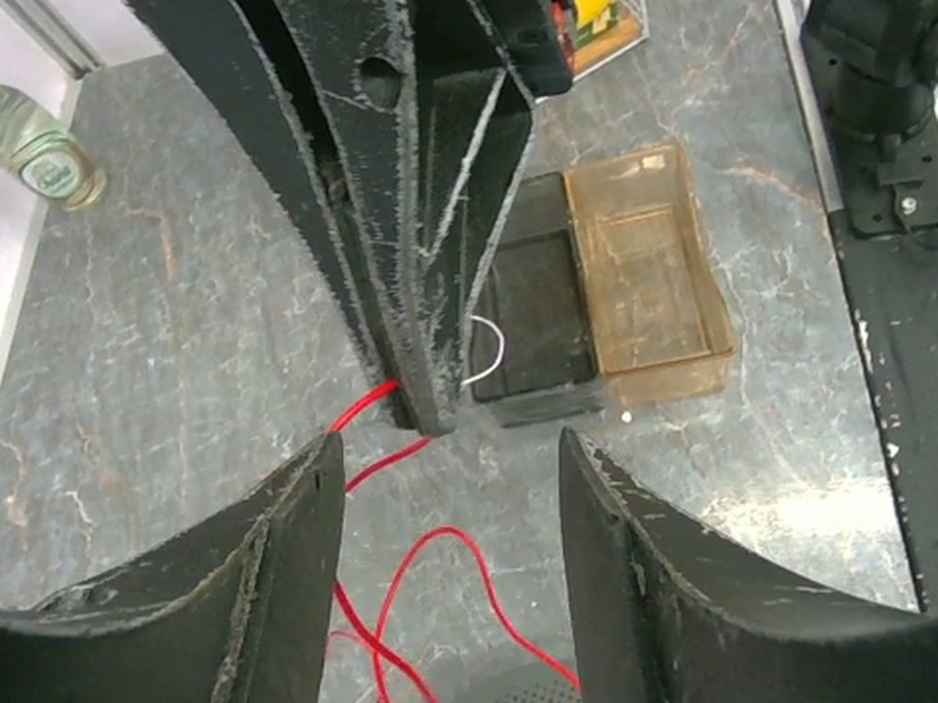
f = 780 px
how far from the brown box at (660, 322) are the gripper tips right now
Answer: Looks like 418mm.
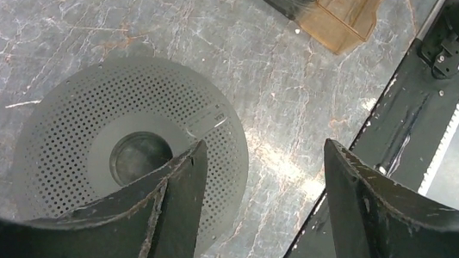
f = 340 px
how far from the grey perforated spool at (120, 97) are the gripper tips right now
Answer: Looks like 212mm.
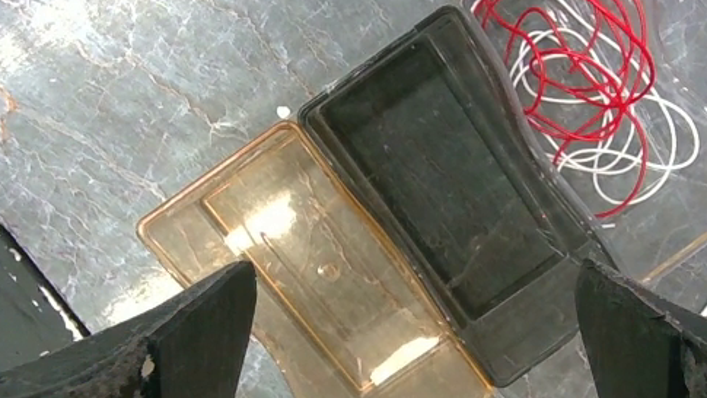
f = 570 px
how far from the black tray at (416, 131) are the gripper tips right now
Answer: Looks like 165mm.
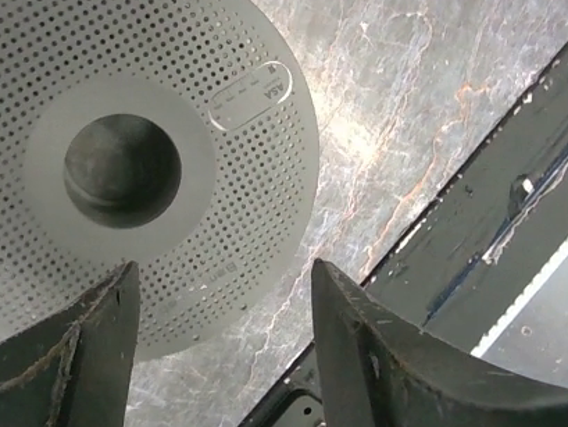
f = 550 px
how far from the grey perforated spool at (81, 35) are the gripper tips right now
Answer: Looks like 142mm.
